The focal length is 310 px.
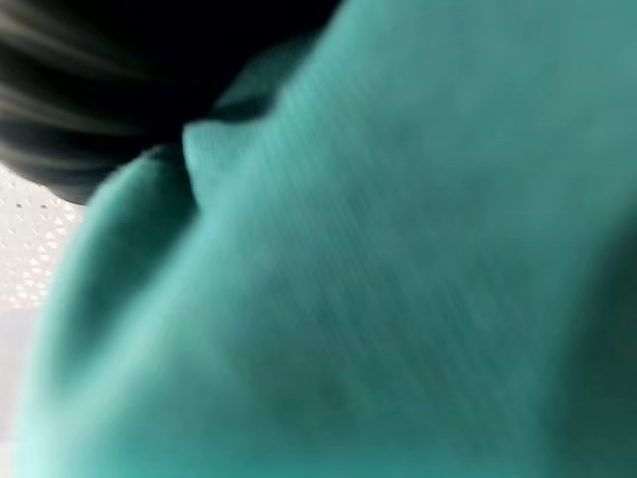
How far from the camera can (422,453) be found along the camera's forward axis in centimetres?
6.9

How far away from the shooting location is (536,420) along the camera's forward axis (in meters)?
0.07

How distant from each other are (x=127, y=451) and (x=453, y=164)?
103 mm

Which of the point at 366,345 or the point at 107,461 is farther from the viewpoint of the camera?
the point at 107,461

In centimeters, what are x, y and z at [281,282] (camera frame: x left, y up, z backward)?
(0.4, -0.6, -6.0)

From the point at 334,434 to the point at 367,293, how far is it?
31 millimetres

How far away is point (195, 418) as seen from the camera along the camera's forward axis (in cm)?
7.2

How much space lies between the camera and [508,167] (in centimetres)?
5.7

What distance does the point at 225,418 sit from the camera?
6.5 centimetres

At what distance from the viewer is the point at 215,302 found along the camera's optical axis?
6.2 cm

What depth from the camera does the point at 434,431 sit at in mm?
63

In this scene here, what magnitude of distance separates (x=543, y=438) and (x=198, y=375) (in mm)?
82

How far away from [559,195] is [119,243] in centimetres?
9.3

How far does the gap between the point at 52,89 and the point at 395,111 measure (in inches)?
3.45

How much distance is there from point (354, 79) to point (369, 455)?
0.08m

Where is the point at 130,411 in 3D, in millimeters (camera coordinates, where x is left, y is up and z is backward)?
(46, -42, -84)

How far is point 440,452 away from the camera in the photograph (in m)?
0.07

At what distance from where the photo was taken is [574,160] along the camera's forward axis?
5.4 centimetres

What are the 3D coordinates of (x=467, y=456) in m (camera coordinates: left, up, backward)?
(-0.037, -0.046, -0.071)
